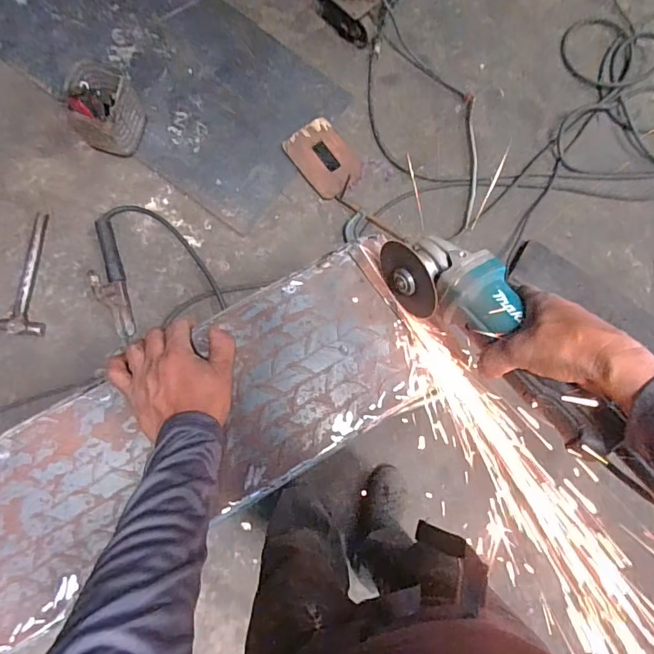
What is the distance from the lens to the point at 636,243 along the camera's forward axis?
149.5 cm

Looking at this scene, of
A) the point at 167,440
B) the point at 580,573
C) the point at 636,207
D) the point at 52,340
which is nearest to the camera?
the point at 167,440

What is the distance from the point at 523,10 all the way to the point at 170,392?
174.4 centimetres

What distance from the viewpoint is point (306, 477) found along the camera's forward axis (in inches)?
48.96

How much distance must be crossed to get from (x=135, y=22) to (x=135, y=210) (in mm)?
566

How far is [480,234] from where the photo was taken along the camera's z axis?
1.439m

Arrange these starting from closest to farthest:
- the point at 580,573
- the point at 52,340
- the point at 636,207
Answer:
the point at 580,573 < the point at 52,340 < the point at 636,207

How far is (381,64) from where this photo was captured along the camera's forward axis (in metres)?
1.468

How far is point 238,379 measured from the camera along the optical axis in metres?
0.535

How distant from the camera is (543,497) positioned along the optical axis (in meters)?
0.532

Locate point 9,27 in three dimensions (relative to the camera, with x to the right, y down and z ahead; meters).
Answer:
(-0.873, -0.825, 1.334)

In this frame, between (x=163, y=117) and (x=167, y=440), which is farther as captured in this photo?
(x=163, y=117)

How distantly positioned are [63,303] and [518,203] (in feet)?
4.327

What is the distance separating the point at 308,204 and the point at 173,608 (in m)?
1.194

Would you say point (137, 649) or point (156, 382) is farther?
point (156, 382)

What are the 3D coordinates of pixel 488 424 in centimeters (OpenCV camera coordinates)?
(18.1, 10.9, 54.3)

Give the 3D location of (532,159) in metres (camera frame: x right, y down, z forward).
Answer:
(0.623, -0.507, 1.470)

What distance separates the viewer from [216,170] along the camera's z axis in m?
1.381

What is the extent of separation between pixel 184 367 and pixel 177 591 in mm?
211

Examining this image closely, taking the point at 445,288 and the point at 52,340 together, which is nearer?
the point at 445,288

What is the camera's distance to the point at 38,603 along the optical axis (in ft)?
1.596

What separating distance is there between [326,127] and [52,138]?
0.760m

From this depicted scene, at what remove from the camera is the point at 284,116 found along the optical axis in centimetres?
140.5
